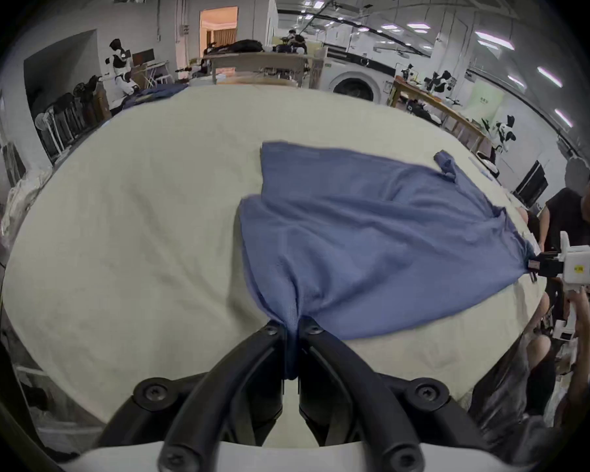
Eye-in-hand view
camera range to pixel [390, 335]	0.157 meters
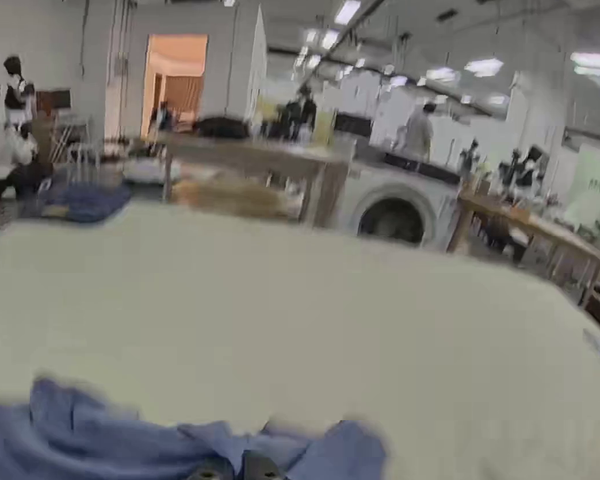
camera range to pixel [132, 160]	3.366 meters
